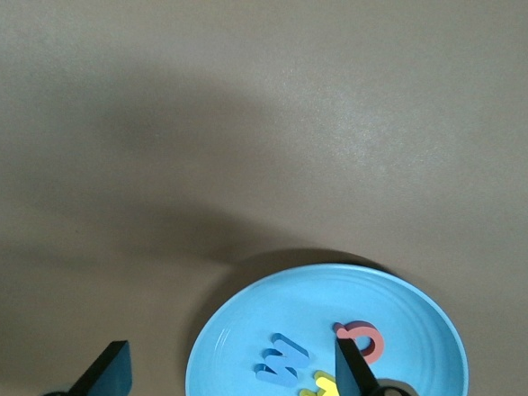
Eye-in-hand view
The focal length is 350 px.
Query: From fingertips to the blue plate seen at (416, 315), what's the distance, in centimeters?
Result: about 14.7 centimeters
